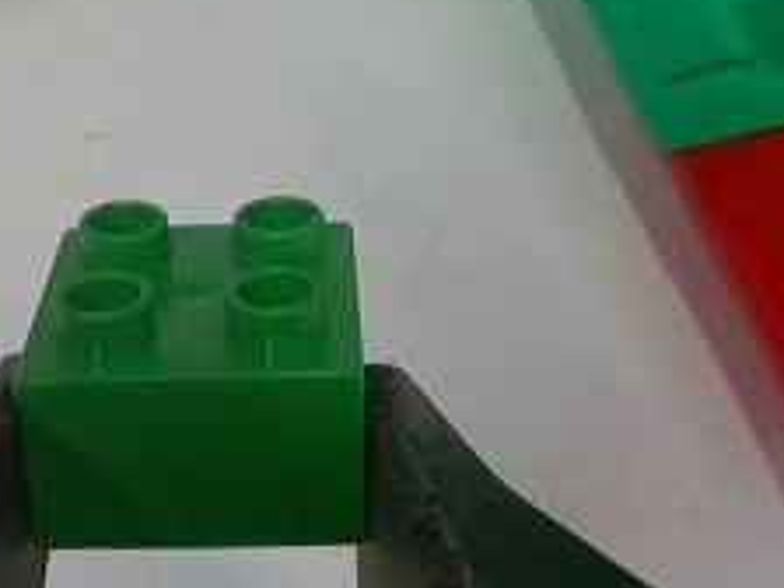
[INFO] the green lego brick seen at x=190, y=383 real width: 31 mm
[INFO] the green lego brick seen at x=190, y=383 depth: 123 mm
